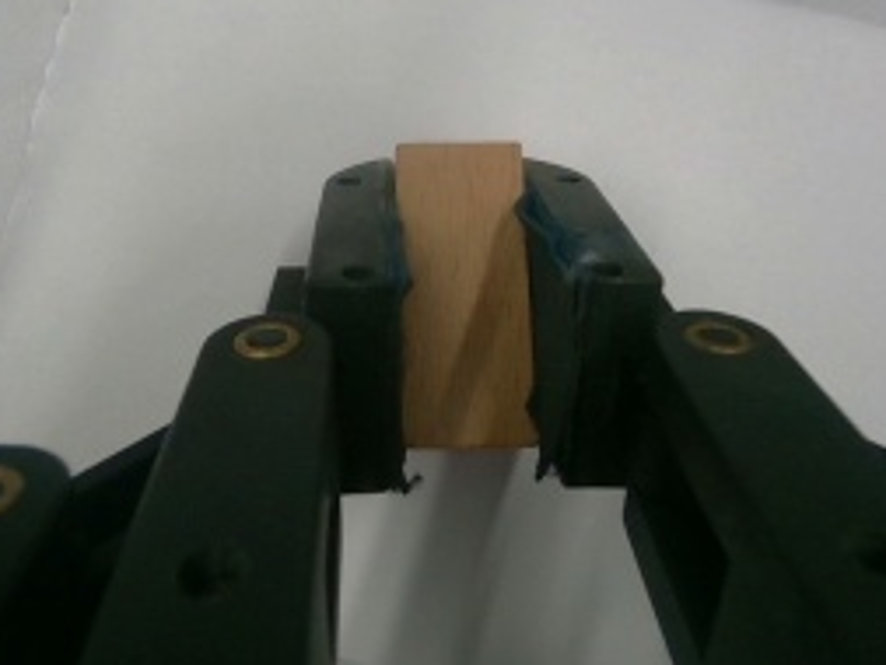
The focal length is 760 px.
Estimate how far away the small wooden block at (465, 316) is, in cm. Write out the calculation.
Physical size ≈ 3.9 cm
Endpoints: (459, 146), (471, 447)
Size in the image = sqrt((471 - 459)^2 + (447 - 146)^2) = 301 px
Distance from the camera = focal length * physical size / size in the image = 760 * 3.9 / 301 = 9.8 cm
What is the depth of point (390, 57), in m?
0.118
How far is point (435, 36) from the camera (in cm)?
11.8
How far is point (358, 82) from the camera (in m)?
0.117
